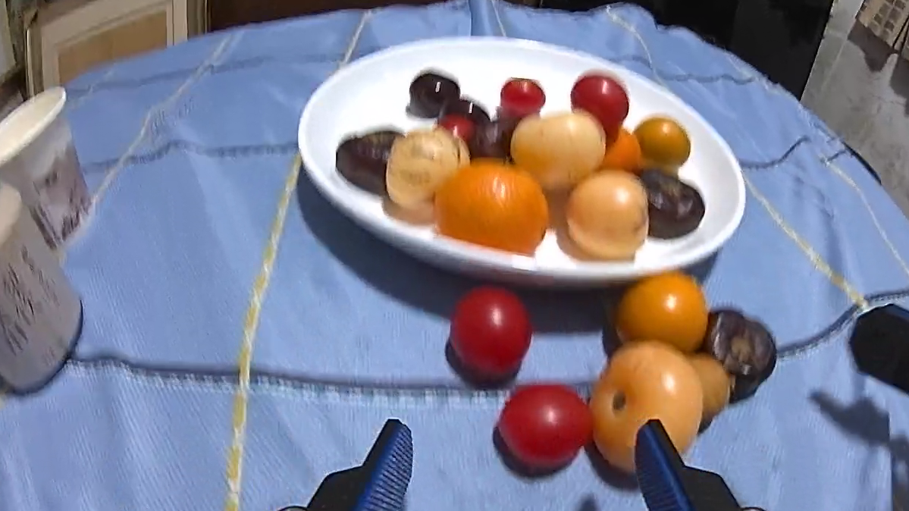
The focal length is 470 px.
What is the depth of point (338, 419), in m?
0.16
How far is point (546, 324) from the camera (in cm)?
20.0
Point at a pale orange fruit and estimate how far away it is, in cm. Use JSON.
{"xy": [647, 404], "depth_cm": 14.3}
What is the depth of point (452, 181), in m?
0.18
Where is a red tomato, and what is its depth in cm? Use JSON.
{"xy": [490, 330], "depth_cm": 16.3}
